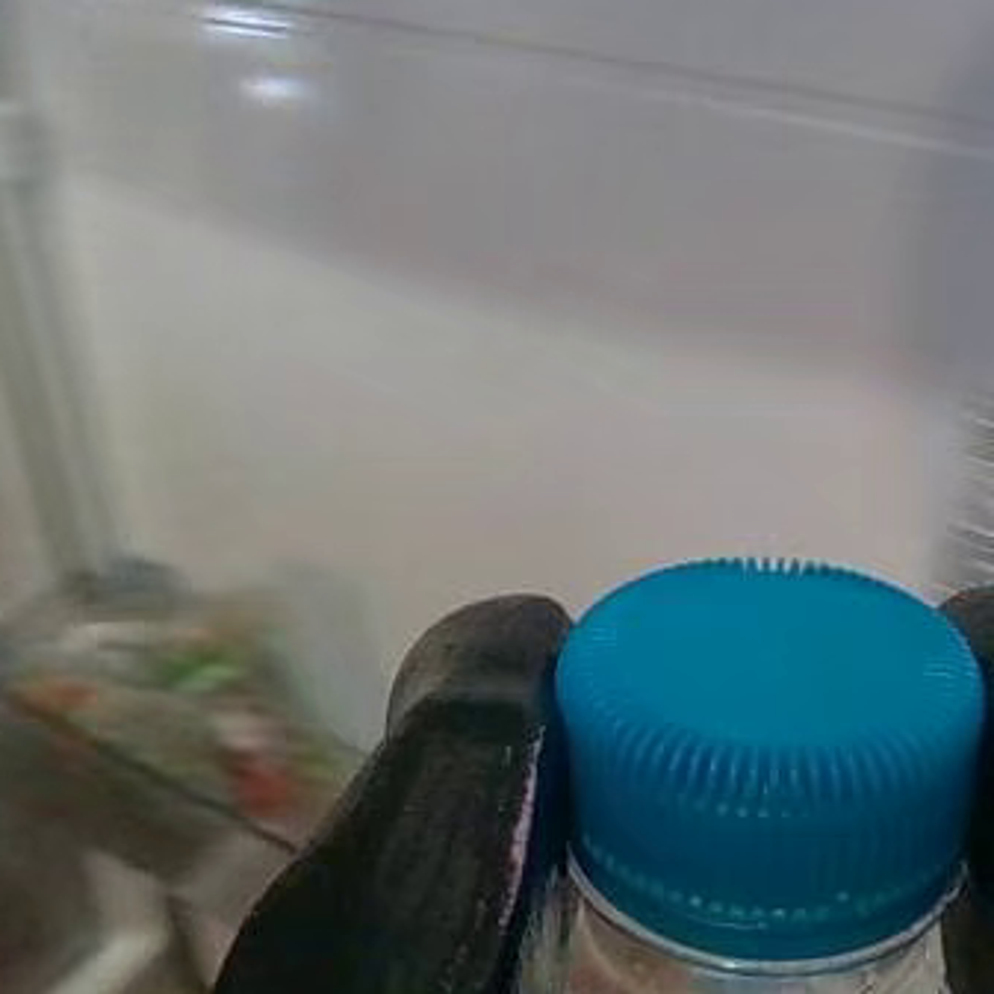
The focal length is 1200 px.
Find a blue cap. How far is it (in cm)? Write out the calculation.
Location: (771, 715)
Opposite edges: (570, 760), (974, 760)
Apparent span = 974 − 570 = 404 px
True span ≈ 2.5 cm
Distance from the camera = focal length × true span / apparent span = 1200 × 2.5 / 404 = 7.4 cm
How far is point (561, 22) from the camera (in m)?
0.37
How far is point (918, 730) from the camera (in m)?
0.07
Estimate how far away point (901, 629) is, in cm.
8.4
